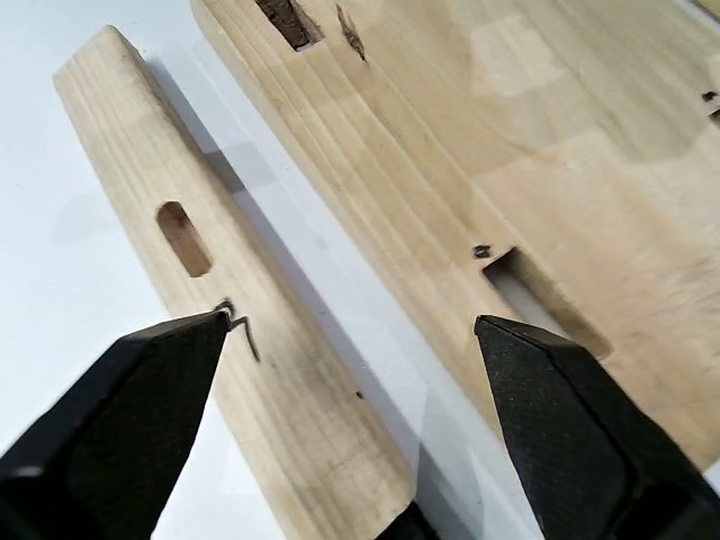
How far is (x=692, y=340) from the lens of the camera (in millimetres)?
105

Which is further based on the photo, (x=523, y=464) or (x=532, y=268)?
(x=532, y=268)

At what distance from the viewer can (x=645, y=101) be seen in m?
0.127

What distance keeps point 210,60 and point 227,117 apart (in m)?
0.037

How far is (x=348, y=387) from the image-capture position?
112 millimetres

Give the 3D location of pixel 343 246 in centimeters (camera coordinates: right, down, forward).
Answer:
(-0.7, -2.0, 13.9)

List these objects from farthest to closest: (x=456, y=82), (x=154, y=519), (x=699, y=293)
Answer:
(x=456, y=82)
(x=699, y=293)
(x=154, y=519)

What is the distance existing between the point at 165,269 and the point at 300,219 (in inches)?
2.14

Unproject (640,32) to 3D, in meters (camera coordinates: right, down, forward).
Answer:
(0.113, -0.106, 0.135)

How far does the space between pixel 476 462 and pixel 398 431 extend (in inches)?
1.06

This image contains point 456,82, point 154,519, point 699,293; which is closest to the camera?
point 154,519

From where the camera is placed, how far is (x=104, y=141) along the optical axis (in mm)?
140

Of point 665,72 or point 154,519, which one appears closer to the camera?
point 154,519

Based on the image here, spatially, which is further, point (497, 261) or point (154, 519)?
point (497, 261)

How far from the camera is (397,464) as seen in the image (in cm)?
10.6

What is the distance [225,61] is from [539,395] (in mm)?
190

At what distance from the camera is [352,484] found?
0.335 feet

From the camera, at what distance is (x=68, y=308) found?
0.470 feet

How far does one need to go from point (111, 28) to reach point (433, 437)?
0.223m

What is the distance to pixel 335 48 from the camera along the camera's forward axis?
0.453 feet

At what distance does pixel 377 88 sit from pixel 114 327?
0.142 metres

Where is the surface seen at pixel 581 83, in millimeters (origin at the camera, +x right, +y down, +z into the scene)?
(85, -81, 131)

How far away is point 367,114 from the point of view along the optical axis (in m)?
0.131
